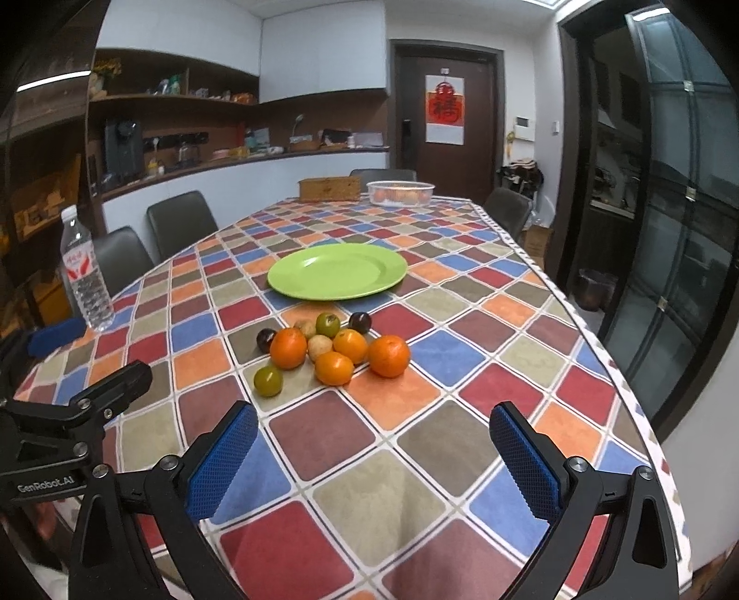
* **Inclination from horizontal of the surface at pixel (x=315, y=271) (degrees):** 4 deg
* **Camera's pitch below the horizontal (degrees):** 29 deg
